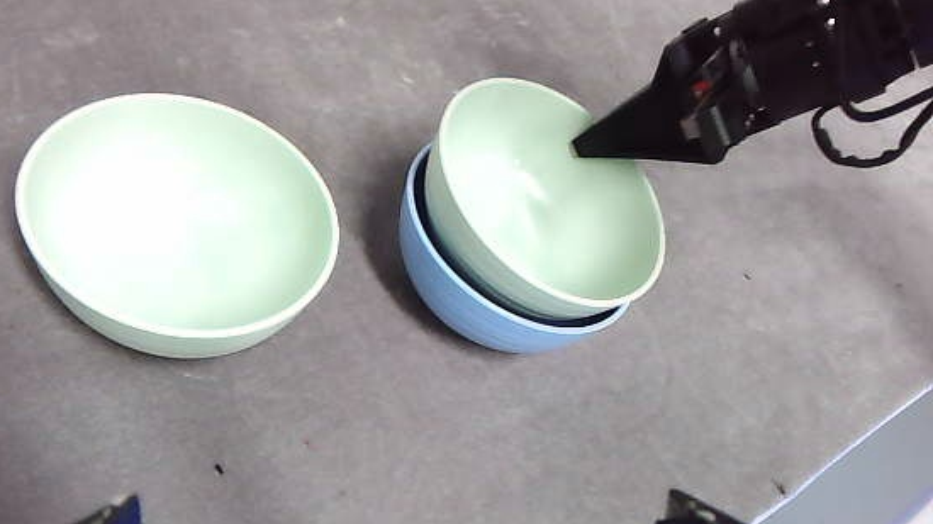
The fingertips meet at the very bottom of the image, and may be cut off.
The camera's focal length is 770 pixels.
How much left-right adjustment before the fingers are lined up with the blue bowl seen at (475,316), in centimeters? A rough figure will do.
right 4cm
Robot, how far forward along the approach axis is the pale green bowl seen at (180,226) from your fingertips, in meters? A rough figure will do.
0.28m
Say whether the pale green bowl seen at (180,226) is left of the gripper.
yes
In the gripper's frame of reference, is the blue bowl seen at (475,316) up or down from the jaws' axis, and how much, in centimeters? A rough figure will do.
down 4cm
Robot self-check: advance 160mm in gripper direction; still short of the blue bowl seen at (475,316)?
yes
